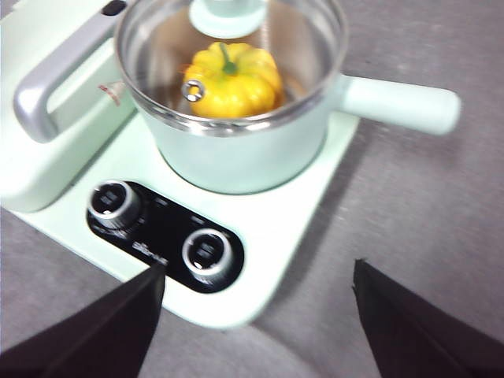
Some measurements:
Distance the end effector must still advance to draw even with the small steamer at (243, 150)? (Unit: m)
0.120
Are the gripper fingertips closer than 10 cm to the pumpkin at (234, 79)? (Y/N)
N.
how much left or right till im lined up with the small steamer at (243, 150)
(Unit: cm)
left 1.0
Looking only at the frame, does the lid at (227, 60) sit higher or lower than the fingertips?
Higher.
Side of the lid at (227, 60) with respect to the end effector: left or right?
left
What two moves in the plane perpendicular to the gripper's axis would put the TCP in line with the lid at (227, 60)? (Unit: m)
left 0.024 and up 0.065
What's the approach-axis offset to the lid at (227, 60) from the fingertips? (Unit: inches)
7.5
